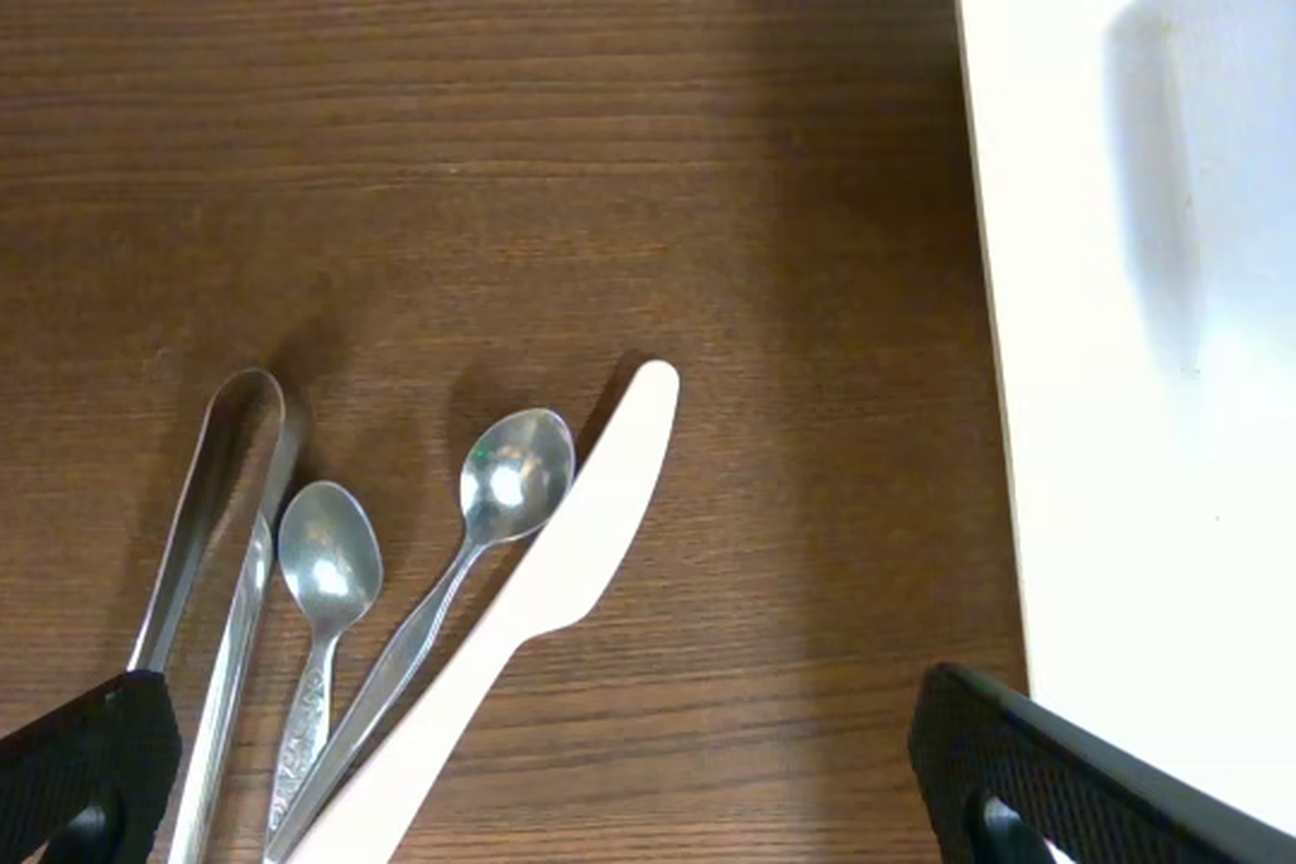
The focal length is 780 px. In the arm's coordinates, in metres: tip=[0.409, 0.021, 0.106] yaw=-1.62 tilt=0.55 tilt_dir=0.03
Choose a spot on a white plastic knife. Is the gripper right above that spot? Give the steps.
White plastic knife: pixel (572, 541)
Going straight down, the gripper lands at: (564, 601)
Offset right in the picture ≈ 0.002 m
Offset up in the picture ≈ 0.016 m
Picture right, in the arm's axes = (cos(yaw), sin(yaw)) = (cos(-1.62), sin(-1.62)) = (-0.049, -0.999)
Picture up, in the arm's axes = (-sin(yaw), cos(yaw)) = (0.999, -0.049)
Move = offset right · picture right + offset up · picture up = 0.002 · (-0.049, -0.999) + 0.016 · (0.999, -0.049) = (0.016, -0.003) m
Target = tip + move = (0.409, 0.021) + (0.016, -0.003) = (0.425, 0.018) m
Length of the move = √(0.016² + (-0.003)²) = 0.016 m
Lined up (within 0.02 m)? 0.016 < 0.02, so yes
